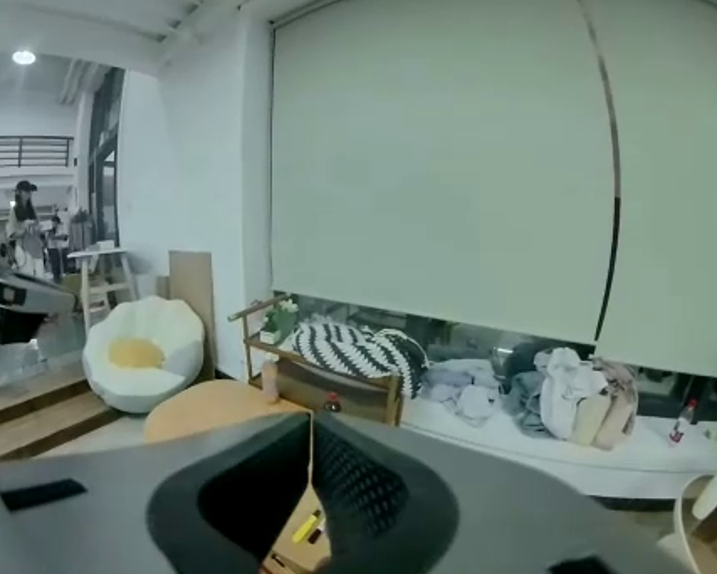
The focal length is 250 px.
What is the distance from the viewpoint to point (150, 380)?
3.906ft

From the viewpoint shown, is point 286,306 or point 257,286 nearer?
point 286,306

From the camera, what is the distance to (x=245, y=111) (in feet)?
4.012

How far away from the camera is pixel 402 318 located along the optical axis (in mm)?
1433

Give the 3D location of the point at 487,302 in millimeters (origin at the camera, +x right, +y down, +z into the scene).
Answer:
(570, 67, 1091)

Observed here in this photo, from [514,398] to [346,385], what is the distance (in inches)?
31.79

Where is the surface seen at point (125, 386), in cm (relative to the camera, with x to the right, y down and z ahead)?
(-137.3, 60.8, 107.9)

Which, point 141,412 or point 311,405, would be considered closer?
point 311,405

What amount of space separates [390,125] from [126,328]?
7.192 feet

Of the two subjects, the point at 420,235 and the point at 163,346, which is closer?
the point at 420,235

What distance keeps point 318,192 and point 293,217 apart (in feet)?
0.723

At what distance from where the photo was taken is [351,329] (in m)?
1.125

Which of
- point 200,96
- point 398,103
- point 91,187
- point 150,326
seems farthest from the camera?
point 91,187

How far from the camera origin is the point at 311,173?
4.366 ft

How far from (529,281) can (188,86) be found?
2.485 m

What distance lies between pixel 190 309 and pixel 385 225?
1.508 metres

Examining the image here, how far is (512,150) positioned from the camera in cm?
93.3

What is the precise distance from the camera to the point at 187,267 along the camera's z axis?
5.466ft

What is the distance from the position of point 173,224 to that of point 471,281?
208.8 cm

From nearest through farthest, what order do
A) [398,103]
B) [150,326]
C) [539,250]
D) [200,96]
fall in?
[539,250]
[398,103]
[200,96]
[150,326]

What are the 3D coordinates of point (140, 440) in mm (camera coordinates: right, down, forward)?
(-1233, 909, 1008)

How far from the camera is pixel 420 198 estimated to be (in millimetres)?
1130

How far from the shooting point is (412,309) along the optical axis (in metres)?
1.238
